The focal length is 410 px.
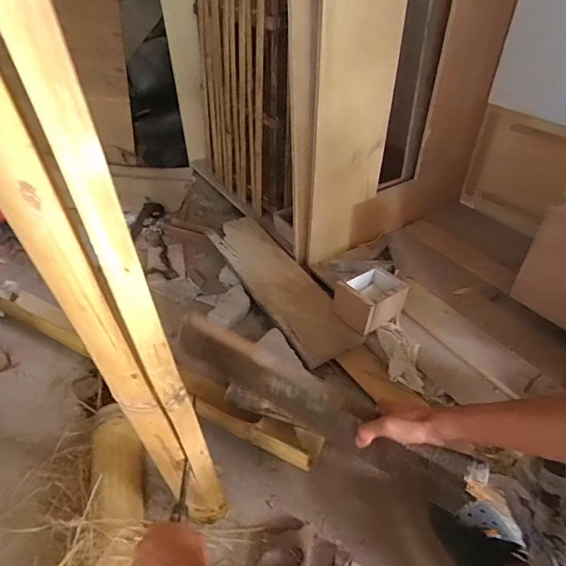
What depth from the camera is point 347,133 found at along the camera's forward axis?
1.075 meters

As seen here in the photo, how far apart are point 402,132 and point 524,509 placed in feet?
3.592

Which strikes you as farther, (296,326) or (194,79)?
(194,79)

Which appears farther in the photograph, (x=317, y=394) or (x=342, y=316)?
(x=342, y=316)

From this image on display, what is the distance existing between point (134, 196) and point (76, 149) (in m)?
1.455

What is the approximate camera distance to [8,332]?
3.900 feet

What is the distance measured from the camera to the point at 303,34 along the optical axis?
2.902 feet

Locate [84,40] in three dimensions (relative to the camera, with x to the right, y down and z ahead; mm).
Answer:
(-919, -1121, 1899)

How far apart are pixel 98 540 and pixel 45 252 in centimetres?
57.6

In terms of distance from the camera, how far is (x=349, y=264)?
1245 millimetres

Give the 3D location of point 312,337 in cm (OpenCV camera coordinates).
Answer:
(7.9, 14.6, 107.2)

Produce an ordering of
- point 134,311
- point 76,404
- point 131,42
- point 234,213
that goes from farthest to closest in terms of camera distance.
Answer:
point 131,42
point 234,213
point 76,404
point 134,311

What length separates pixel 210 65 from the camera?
140.0 cm

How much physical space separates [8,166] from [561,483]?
76.0cm

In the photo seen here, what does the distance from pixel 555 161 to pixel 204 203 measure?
4.154ft

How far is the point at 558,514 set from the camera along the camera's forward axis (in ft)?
1.871

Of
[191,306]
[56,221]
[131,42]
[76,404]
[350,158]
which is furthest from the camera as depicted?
[131,42]

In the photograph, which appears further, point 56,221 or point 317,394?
point 317,394

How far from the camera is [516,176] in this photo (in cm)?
140.0

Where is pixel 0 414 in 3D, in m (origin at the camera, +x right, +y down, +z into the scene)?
(-0.703, 0.328, 1.007)

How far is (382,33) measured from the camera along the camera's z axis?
0.938m

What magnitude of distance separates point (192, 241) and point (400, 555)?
1.103m

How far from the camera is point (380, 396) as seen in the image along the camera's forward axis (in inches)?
39.54
